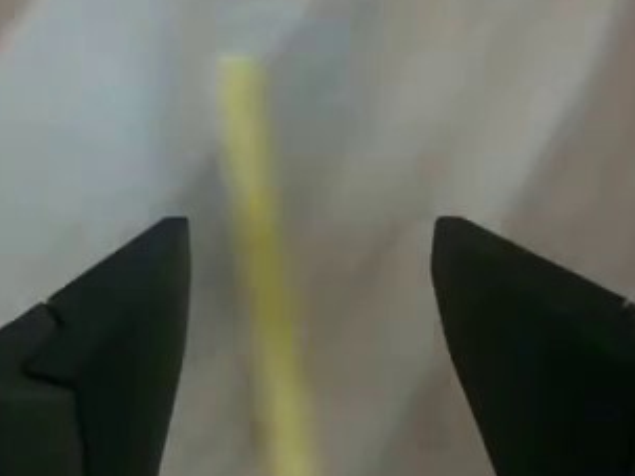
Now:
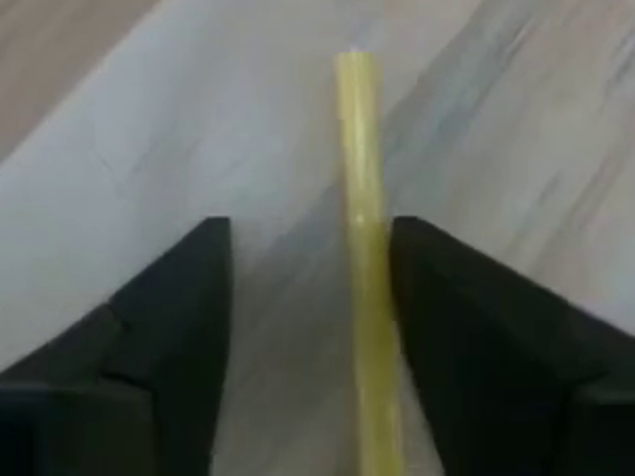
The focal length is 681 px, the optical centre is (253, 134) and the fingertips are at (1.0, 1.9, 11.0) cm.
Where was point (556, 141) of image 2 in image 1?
[413, 91]
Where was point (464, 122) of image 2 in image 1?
[328, 84]
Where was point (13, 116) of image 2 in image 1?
out of view
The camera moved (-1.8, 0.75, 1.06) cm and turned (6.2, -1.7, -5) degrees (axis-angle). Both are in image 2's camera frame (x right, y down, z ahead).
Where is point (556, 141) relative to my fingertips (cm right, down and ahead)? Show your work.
Match in image 1: (413, 91)
Lens distortion: small
With the camera's turn undone = (413, 91) rotated by (-6.2, 1.7, 5) degrees = (434, 180)
Parallax in x = 434 - 556 = -122 px
Pixels from centre = 434 - 253 = 181 px
Depth = (focal length * move right - pixels from centre * move ahead) / parallax = (681 * (-1.8) - 181 * 1.06) / (-122) = (-1225.8 - 191.86) / (-122) = -1417.66 / (-122) = 11.6 cm
Right of the camera = (x - centre x) * depth / focal length = (556 - 253) * 11.6 / 681 = 5.2 cm
Down from the camera = (y - centre y) * depth / focal length = (141 - 134) * 11.6 / 681 = 0.1 cm
Offset = (right, down, depth) - fingertips = (5.2, 0.1, 11.6) - (1.0, 1.9, 11.0) = (4.2, -1.8, 0.6) cm
Between the fingers? maybe
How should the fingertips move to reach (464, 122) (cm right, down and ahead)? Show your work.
Match in image 1: (328, 84)
Lens distortion: small
With the camera's turn undone = (328, 84) rotated by (-6.2, 1.7, 5) degrees = (349, 165)
Parallax in x = 349 - 464 = -115 px
Pixels from centre = 349 - 253 = 96 px
Depth = (focal length * move right - pixels from centre * move ahead) / parallax = (681 * (-1.8) - 96 * 1.06) / (-115) = (-1225.8 - 101.76) / (-115) = -1327.56 / (-115) = 11.5 cm
Right of the camera = (x - centre x) * depth / focal length = (464 - 253) * 11.5 / 681 = 3.6 cm
Down from the camera = (y - centre y) * depth / focal length = (122 - 134) * 11.5 / 681 = -0.2 cm
Offset = (right, down, depth) - fingertips = (3.6, -0.2, 11.5) - (1.0, 1.9, 11.0) = (2.6, -2.1, 0.5) cm
Between the fingers? maybe
